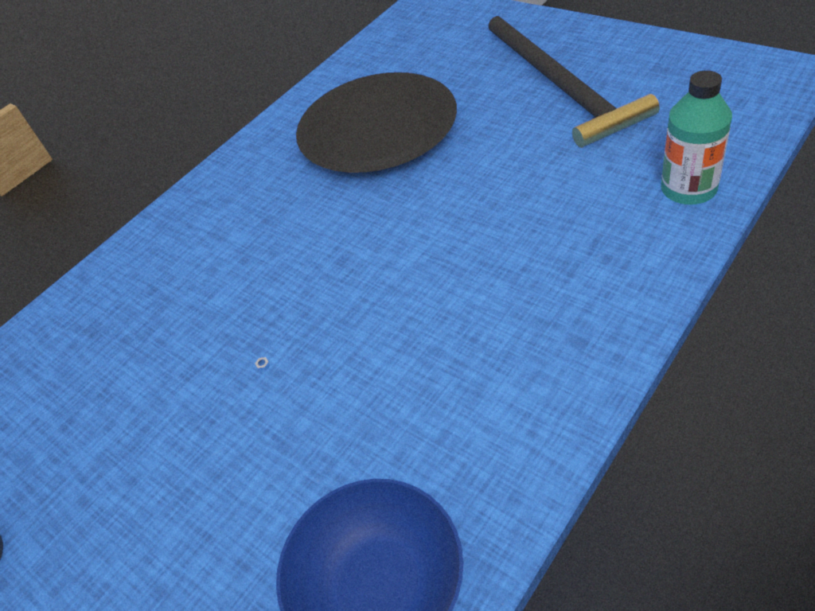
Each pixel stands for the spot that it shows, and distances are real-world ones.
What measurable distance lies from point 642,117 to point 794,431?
1.002 m

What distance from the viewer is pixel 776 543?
142.5 centimetres

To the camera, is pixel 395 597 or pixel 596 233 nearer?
pixel 395 597

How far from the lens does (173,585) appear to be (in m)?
0.622

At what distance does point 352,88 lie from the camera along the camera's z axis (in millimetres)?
1045

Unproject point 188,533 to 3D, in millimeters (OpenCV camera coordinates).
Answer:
(-198, 206, 652)

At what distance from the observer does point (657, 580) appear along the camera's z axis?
1.419 metres

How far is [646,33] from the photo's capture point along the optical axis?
3.402 ft

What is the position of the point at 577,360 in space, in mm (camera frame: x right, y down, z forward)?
(164, 54, 699)

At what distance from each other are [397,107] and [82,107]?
246.4 cm

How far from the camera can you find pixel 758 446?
155.9 cm

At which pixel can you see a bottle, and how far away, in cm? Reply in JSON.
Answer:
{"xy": [696, 142], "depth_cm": 74.2}

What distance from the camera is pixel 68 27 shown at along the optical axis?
3.546 meters

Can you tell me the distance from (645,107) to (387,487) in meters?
0.580

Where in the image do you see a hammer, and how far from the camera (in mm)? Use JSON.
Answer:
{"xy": [577, 90], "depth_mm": 941}

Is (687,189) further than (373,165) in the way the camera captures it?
No

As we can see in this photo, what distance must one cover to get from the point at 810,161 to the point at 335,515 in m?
2.002

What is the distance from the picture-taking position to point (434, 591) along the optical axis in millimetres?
570

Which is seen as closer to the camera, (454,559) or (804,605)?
(454,559)
